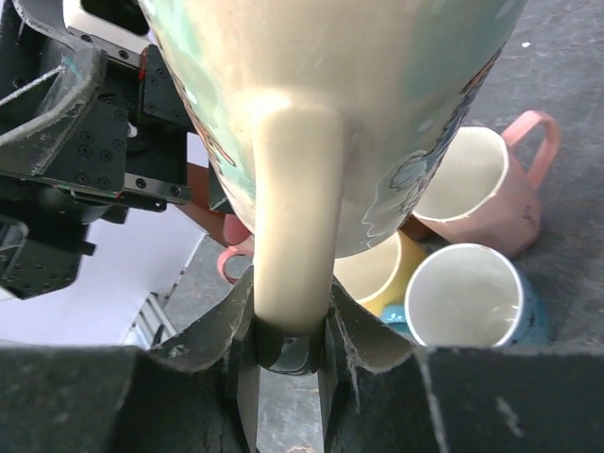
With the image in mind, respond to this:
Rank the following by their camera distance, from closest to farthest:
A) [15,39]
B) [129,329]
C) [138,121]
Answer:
[15,39] < [138,121] < [129,329]

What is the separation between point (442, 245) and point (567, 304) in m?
0.125

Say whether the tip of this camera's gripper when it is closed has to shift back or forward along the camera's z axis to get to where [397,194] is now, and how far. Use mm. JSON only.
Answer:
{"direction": "back", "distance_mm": 49}

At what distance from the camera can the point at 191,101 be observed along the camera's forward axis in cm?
8.1

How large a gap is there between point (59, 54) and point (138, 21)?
0.339 feet

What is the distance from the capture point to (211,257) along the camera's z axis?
74.9cm

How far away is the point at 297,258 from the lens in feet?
0.275

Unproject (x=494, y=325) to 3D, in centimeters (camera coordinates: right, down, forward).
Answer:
(16.4, 8.4, 34.9)

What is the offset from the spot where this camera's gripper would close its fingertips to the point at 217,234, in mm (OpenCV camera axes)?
(-124, -5, 468)

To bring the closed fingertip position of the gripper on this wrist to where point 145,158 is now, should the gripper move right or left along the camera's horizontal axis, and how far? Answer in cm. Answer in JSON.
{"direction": "left", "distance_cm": 8.5}

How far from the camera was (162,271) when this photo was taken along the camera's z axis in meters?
0.851

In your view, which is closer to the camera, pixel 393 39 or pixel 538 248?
pixel 393 39

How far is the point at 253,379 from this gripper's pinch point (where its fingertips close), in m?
0.047

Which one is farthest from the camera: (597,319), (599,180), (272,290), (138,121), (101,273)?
(101,273)

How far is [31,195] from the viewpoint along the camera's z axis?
0.277m

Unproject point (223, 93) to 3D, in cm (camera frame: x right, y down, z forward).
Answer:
(-1.4, -2.3, 7.1)

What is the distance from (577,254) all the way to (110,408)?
0.382 metres

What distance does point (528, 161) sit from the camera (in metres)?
0.395

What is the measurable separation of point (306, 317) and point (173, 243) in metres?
0.796

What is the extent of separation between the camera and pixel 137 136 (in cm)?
22.9

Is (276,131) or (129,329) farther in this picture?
(129,329)

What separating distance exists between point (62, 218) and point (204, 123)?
25.5 centimetres

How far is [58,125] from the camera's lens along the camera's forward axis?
5.78 inches

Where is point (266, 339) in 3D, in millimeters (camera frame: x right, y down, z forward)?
(-9, 27, 98)

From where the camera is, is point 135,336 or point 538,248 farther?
point 135,336

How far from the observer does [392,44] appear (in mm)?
61

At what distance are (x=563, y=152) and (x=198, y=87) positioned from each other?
39.8 cm
